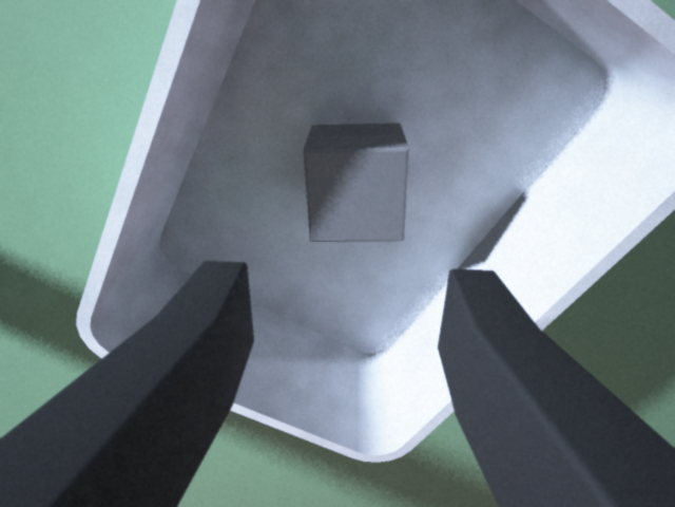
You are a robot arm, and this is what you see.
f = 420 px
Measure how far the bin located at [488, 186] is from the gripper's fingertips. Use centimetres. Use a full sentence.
The separation between the fingertips and the bin located at [488, 186] measures 14.0 cm.
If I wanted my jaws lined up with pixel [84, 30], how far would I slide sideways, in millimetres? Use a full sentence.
The side offset from the fingertips to pixel [84, 30] works out to 115 mm left.
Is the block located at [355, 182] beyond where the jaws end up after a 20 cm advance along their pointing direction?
No.
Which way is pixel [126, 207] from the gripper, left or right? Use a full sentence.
Pixel [126, 207] lies to the gripper's left.
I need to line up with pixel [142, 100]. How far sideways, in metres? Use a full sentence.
The left/right displacement of pixel [142, 100] relative to the tool tip is 0.096 m left.
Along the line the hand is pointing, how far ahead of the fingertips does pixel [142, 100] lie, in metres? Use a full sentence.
The along-axis distance from the fingertips to pixel [142, 100] works out to 0.124 m.
